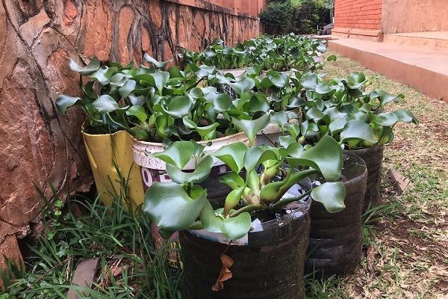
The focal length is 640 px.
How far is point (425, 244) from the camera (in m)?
1.856
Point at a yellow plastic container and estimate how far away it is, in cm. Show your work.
Location: (107, 169)
Edge pixels: (99, 134), (133, 208)
Size in the image = √((133 - 99)² + (208 - 134)²) = 81 px
Real size ≈ 23.4 cm
Distance from the camera = focal length × real size / size in the image = 640 × 23.4 / 81 = 184.9 cm
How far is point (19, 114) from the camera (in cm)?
171.0
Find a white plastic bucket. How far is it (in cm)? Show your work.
Location: (160, 174)
Edge pixels: (156, 247), (199, 141)
Size in the image = √((199 - 156)² + (247 - 141)²) = 114 px
Real size ≈ 29.8 cm
Distance from the camera = focal length × real size / size in the image = 640 × 29.8 / 114 = 167.3 cm
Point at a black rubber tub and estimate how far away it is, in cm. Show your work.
Location: (251, 259)
Edge pixels: (184, 278), (308, 242)
Size in the image = √((308 - 184)² + (278 - 242)²) = 129 px
Real size ≈ 28.1 cm
Distance from the camera = focal length × real size / size in the image = 640 × 28.1 / 129 = 139.4 cm
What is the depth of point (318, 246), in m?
1.691
